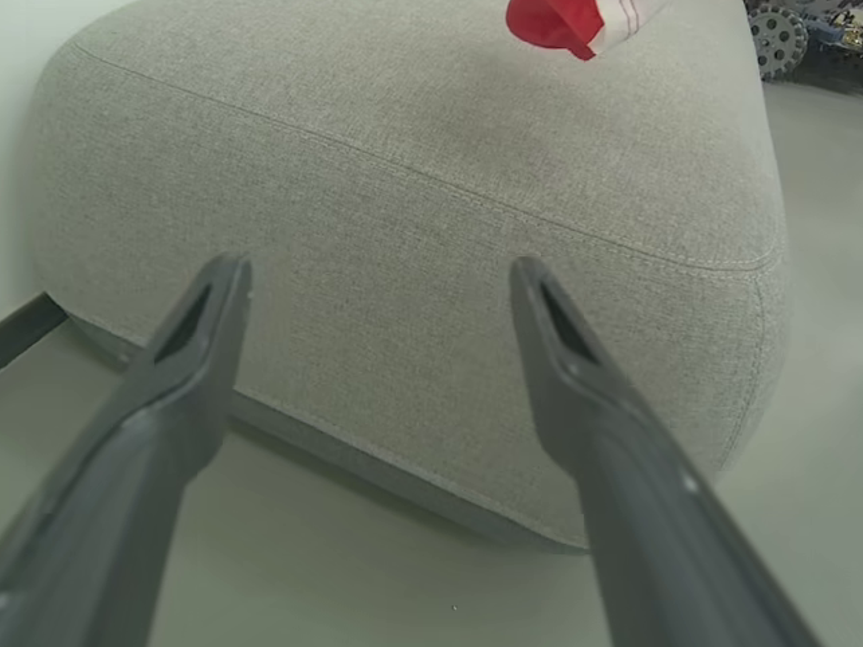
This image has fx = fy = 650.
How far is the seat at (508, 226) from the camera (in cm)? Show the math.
Physical size: about 51.5 cm
Edges: (41, 73), (786, 317)
Apparent size = sqrt((786 - 41)^2 + (317 - 73)^2) = 784 px
Depth = focal length * physical size / apparent size = 650 * 51.5 / 784 = 42.7 cm
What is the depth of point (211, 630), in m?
0.455
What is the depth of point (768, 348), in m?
0.371
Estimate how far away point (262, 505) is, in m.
0.538
